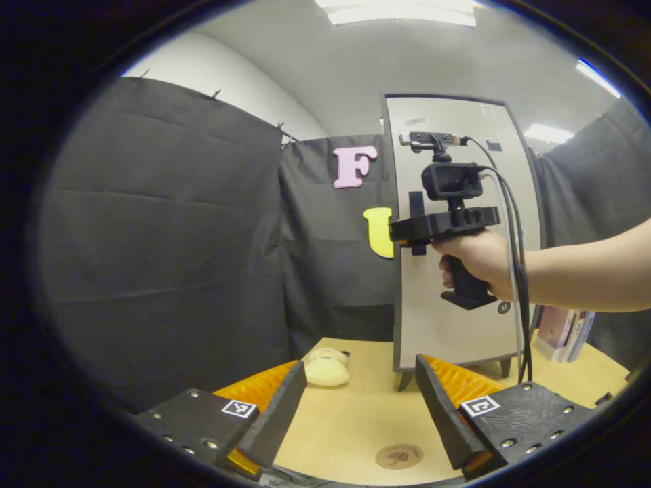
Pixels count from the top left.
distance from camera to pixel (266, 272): 1093 mm.
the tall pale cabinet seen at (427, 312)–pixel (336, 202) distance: 898 mm.
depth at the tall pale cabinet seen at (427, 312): 439 mm.
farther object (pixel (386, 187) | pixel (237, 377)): Pixel (386, 187).
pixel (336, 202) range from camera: 1201 mm.
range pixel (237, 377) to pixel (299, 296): 621 mm.
